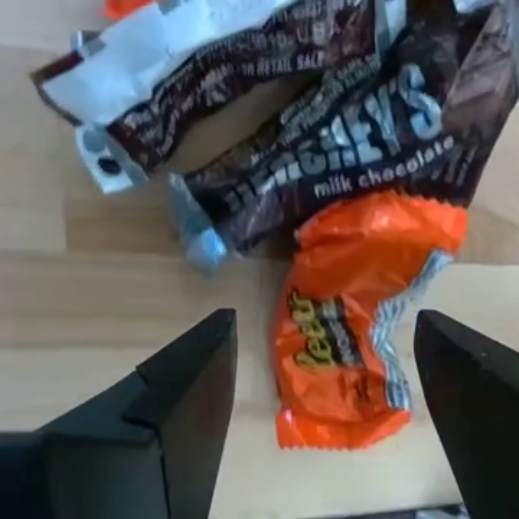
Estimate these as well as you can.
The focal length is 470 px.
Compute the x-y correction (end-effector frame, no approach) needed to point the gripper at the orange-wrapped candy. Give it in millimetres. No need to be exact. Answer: Right 4 mm / up 3 mm.
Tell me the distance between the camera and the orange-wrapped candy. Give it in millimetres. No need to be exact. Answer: 112 mm.
